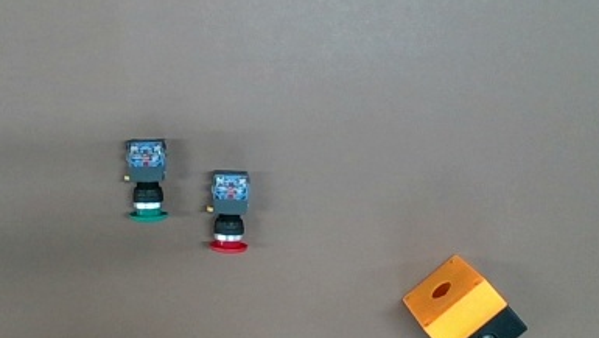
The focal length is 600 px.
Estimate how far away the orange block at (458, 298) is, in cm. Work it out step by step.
Real size ≈ 7.0 cm
Edge pixels: (424, 327), (484, 277)
Size in the image = sqrt((484 - 424)^2 + (327 - 277)^2) = 78 px
Distance = focal length * real size / size in the image = 600 * 7.0 / 78 = 53.8 cm
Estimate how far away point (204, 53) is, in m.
0.576
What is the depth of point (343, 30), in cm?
57.0
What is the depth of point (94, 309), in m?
0.624
